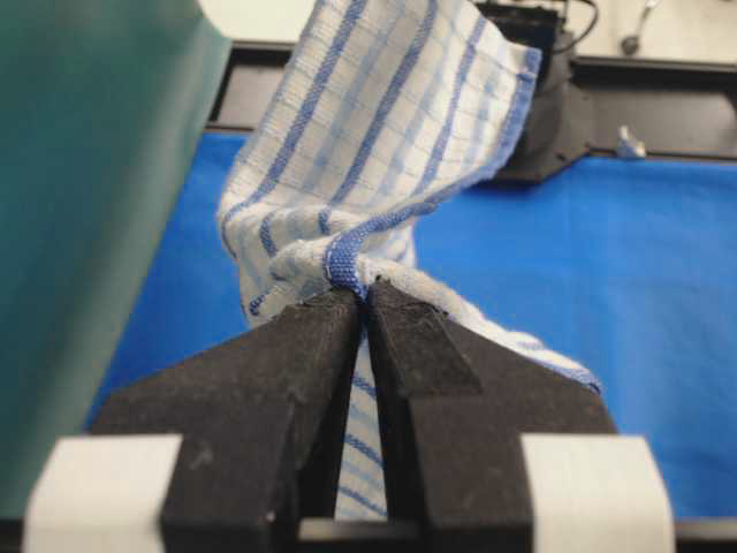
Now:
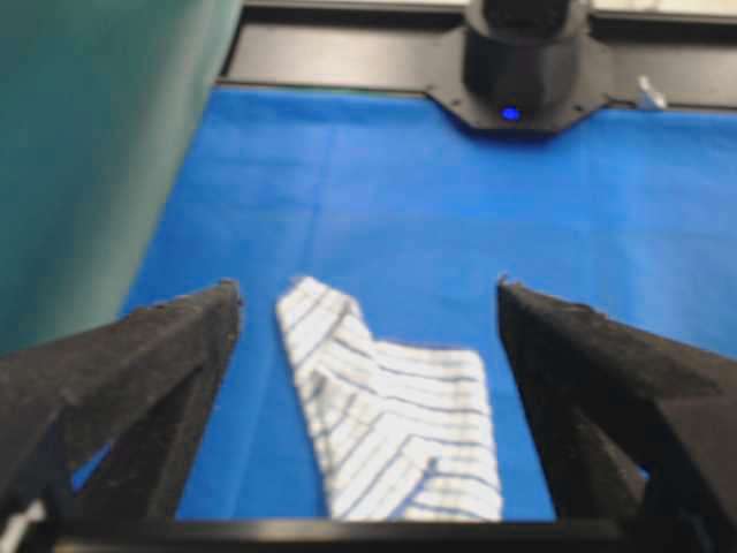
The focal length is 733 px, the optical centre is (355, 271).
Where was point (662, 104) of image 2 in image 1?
[642, 153]
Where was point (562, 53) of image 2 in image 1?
[544, 104]
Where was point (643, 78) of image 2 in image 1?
[624, 128]
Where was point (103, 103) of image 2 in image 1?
[95, 158]
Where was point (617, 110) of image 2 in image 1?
[599, 158]
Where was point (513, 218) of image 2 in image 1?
[497, 267]
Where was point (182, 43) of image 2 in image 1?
[173, 91]
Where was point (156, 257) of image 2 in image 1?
[146, 306]
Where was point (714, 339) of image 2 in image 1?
[692, 391]
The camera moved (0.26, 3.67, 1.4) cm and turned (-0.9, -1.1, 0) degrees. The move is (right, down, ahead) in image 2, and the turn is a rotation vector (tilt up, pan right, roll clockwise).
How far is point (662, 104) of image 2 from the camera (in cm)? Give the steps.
Match in image 1: (642, 153)
Lens distortion: small
With the camera's turn undone = (642, 153) rotated by (0.9, 1.1, 0) degrees = (659, 140)
Disparity in y = 140 - 104 = 36 px
Pixels from centre = 140 - 271 = -131 px
Depth = (focal length * move down - pixels from centre * move ahead) / disparity = (733 * 3.67 - (-131) * 1.4) / 36 = (2690.11 - (-183.4)) / 36 = 2873.51 / 36 = 79.8 cm
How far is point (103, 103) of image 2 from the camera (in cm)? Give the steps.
Match in image 1: (95, 158)
Lens distortion: small
With the camera's turn undone = (95, 158) rotated by (0.9, 1.1, 0) degrees = (110, 147)
Disparity in y = 147 - 103 = 44 px
Pixels from centre = 147 - 271 = -124 px
Depth = (focal length * move down - pixels from centre * move ahead) / disparity = (733 * 3.67 - (-124) * 1.4) / 44 = (2690.11 - (-173.6)) / 44 = 2863.71 / 44 = 65.1 cm
